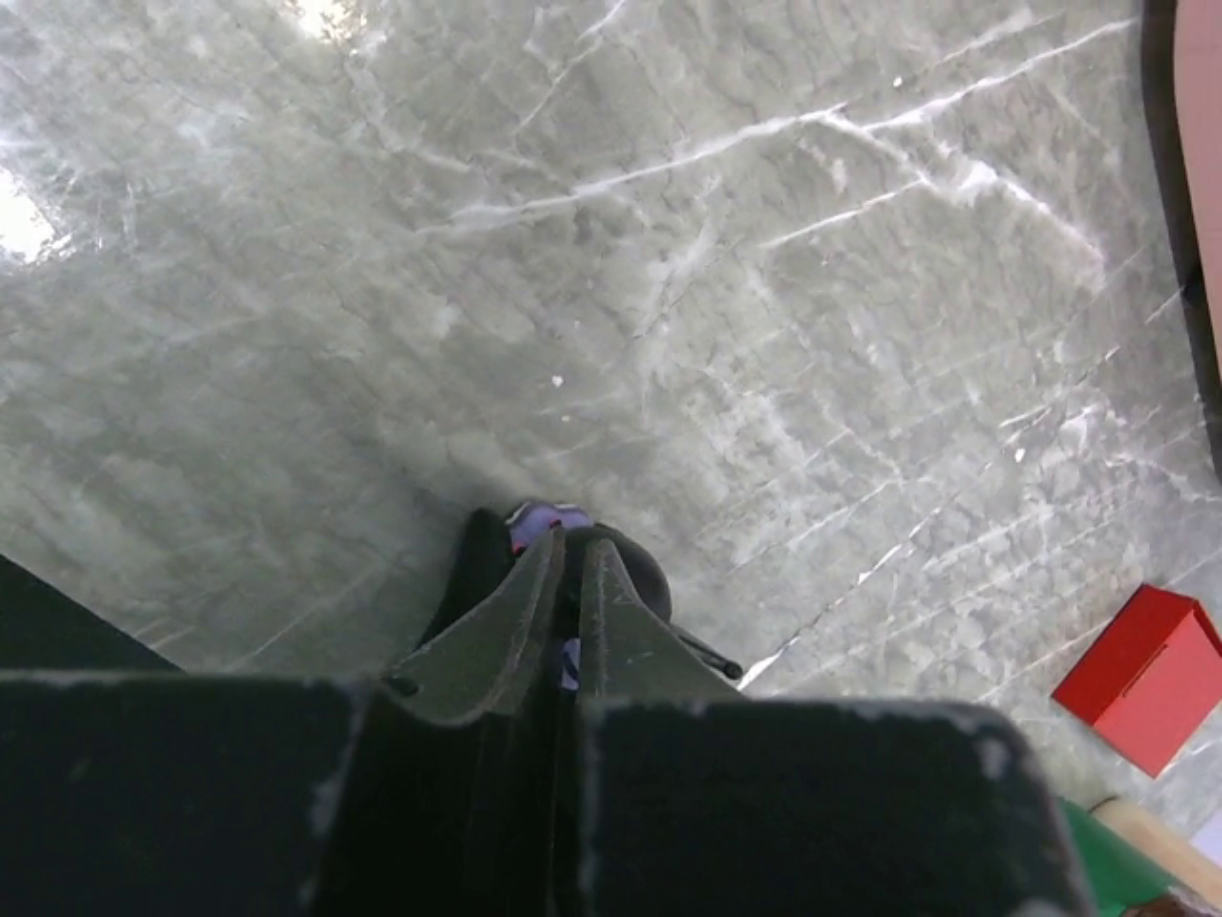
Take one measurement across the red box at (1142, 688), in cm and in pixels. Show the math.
Real size ≈ 8.6 cm
Edges: (1103, 736), (1205, 613)
Size in pixels = √((1205 − 1103)² + (736 − 613)²) = 160 px
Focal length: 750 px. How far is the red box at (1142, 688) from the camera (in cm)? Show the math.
Distance = focal length × real size / size in pixels = 750 × 8.6 / 160 = 40.3 cm
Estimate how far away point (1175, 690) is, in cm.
41.3
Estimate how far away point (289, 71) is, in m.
0.144
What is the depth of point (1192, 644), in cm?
39.7
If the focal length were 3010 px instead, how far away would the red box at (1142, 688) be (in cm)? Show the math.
Distance = focal length × real size / size in pixels = 3010 × 8.6 / 160 = 161.8 cm
